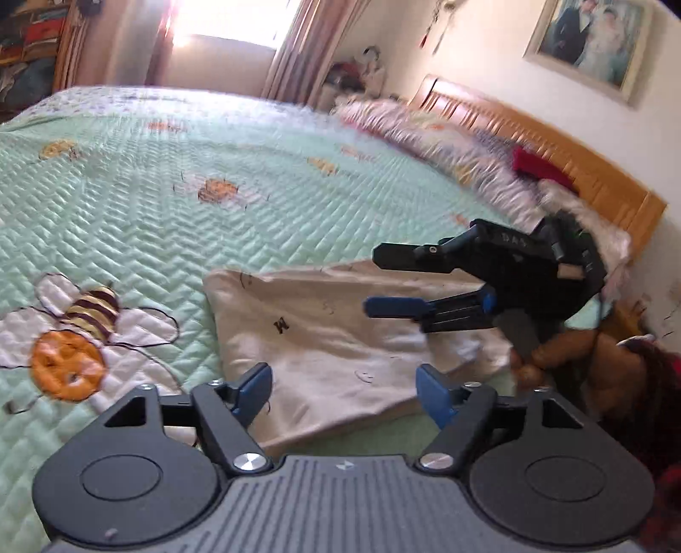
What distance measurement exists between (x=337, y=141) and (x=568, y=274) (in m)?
0.919

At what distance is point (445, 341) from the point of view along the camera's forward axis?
305mm

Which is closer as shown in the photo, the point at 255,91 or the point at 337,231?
the point at 337,231

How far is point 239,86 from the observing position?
2.023m

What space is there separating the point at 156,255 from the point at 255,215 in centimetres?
14.5

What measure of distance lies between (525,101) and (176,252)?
211.6 cm

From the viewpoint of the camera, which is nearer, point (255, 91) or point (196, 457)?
point (196, 457)

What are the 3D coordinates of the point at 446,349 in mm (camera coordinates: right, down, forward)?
(99, 53, 296)

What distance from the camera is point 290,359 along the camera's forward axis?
0.736ft

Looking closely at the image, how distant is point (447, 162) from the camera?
4.029 feet

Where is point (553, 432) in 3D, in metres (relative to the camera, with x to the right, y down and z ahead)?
(0.053, 0.035, 0.062)

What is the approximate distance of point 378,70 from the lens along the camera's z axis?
2255 mm

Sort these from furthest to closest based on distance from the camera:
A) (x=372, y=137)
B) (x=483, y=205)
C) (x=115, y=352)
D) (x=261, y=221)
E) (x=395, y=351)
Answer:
(x=372, y=137), (x=483, y=205), (x=261, y=221), (x=395, y=351), (x=115, y=352)

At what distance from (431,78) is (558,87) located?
984 mm

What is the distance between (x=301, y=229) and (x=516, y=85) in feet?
6.717

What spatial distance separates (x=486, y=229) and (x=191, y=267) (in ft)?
0.770

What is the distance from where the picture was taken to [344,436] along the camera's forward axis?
0.192 m

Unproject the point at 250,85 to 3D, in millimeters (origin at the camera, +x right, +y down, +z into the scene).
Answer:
(-757, -1686, 2061)

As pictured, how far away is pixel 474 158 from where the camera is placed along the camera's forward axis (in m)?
1.138

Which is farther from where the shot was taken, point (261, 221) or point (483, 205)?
point (483, 205)

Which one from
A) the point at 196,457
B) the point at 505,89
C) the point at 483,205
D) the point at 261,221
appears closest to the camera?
the point at 196,457

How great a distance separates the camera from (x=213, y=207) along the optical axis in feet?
1.150

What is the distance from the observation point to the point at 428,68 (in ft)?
6.613
